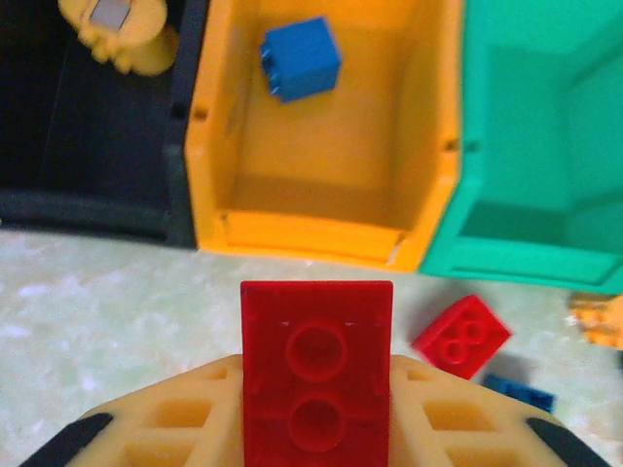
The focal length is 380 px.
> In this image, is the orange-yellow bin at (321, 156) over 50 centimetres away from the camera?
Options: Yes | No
No
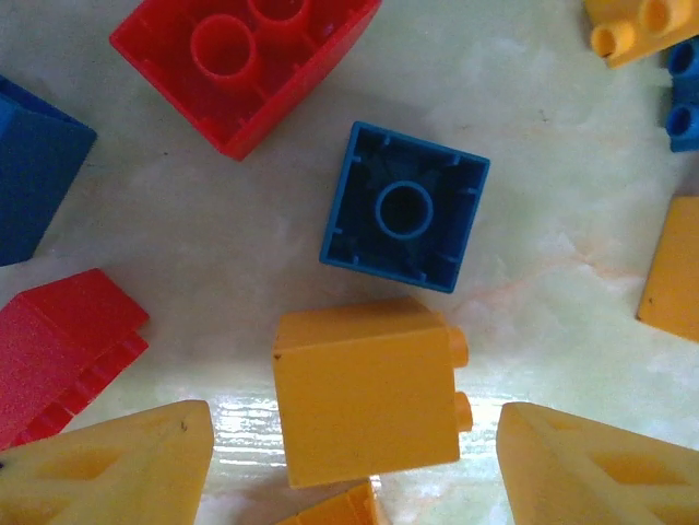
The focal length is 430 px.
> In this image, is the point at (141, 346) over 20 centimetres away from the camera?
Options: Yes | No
No
